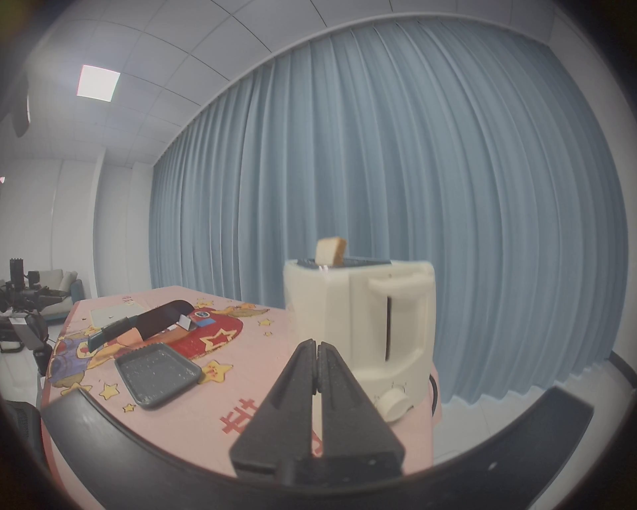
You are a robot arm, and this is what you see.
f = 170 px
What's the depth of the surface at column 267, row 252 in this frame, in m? roughly 1.16 m
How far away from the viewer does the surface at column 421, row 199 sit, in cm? roughly 76 cm
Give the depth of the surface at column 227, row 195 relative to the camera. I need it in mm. roughly 1309 mm
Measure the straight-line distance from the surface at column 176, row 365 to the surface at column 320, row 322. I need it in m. roughly 0.28 m
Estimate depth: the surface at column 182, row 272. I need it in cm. roughly 178 cm
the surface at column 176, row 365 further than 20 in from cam no
